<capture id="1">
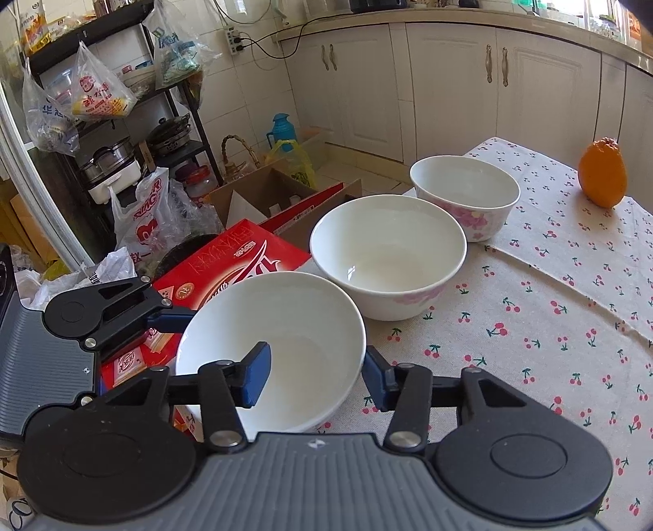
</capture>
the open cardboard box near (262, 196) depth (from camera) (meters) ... 1.026
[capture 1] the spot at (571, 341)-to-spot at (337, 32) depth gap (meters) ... 0.895
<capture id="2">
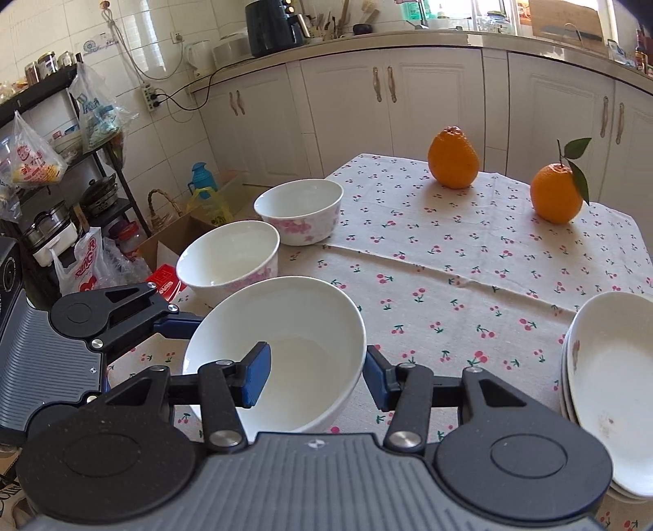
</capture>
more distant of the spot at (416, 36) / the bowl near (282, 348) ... spot at (416, 36)
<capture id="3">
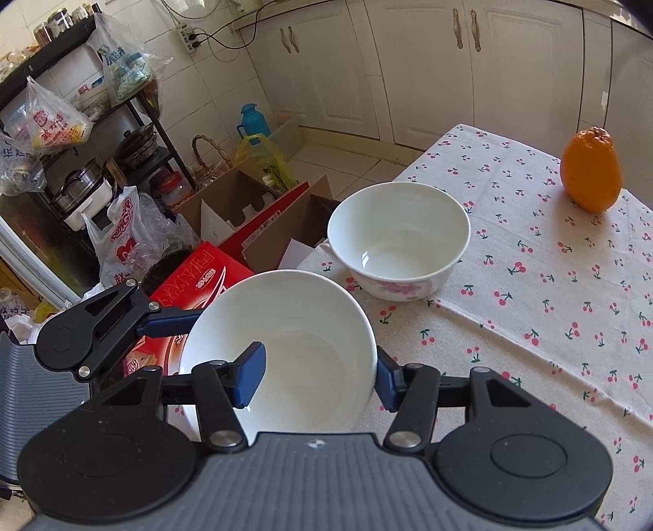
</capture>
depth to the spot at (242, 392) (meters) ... 0.097
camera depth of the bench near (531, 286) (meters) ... 0.213
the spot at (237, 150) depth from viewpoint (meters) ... 1.117
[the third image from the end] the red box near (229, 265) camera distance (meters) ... 0.537
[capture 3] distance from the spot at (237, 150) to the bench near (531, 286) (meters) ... 1.159
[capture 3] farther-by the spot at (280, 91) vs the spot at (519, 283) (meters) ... 1.244
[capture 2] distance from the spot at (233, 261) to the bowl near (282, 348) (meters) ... 0.184
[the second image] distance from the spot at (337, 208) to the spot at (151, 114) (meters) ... 1.653
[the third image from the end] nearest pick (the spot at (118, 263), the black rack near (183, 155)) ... spot at (118, 263)
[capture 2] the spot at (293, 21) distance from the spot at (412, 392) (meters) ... 1.525
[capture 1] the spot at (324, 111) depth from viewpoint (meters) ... 1.540
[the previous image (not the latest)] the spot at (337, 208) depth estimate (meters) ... 0.343
